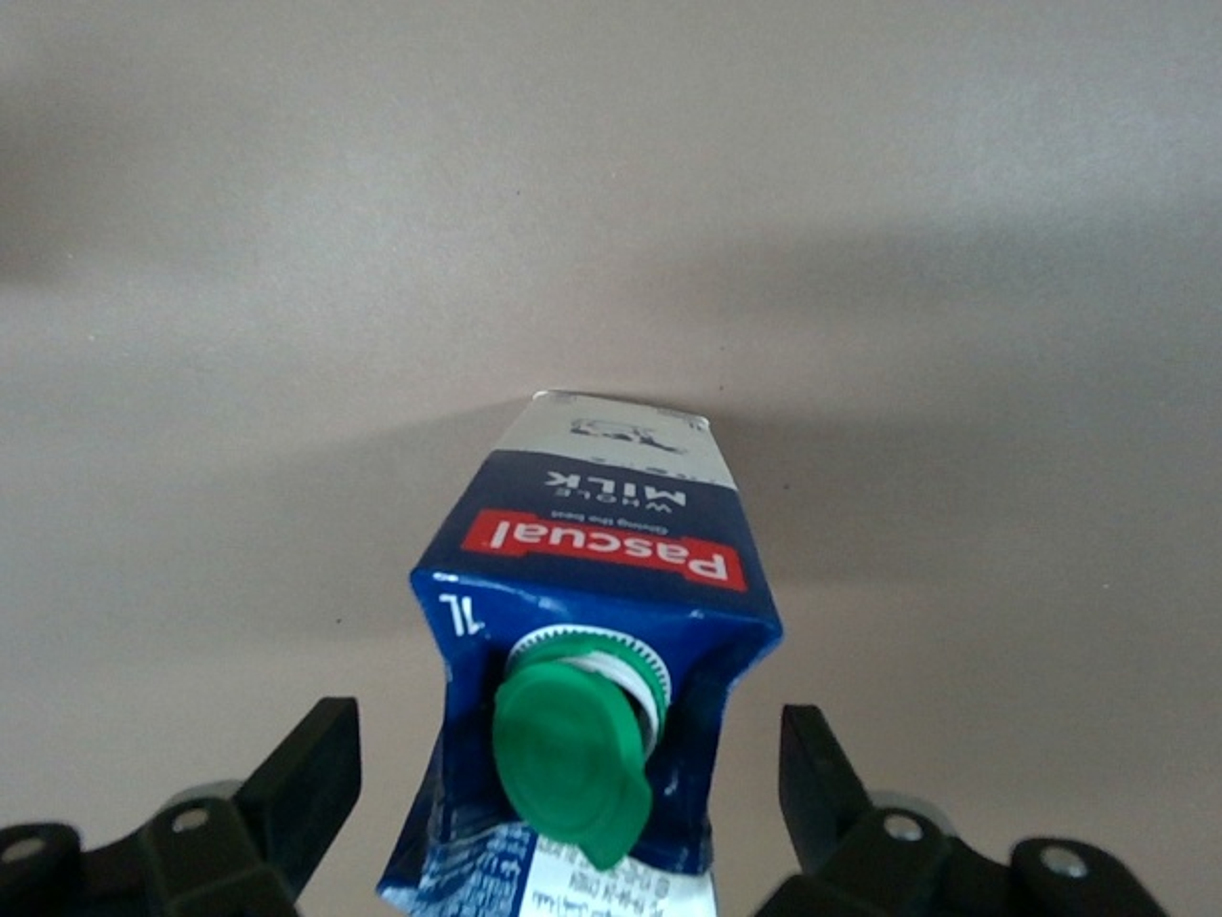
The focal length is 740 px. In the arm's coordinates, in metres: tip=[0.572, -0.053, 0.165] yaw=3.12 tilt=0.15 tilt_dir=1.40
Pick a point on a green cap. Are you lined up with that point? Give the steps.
Green cap: at (566, 726)
Going straight down, the gripper lands at: (570, 746)
Error right in the image ~ 0.003 m
Error up in the image ~ 0.031 m
Image right, in the arm's axes = (cos(yaw), sin(yaw)) = (cos(3.12), sin(3.12)) = (-1.000, 0.022)
Image up, in the arm's axes = (-sin(yaw), cos(yaw)) = (-0.022, -1.000)
Move = error right * image right + error up * image up = 0.003 * (-1.000, 0.022) + 0.031 * (-0.022, -1.000) = (-0.004, -0.031) m
New position = tip + move = (0.572, -0.053) + (-0.004, -0.031) = (0.568, -0.084) m
Length of the move = sqrt((-0.004)**2 + (-0.031)**2) = 0.031 m
Lined up (within 0.02 m)? 0.031 >= 0.02, so no
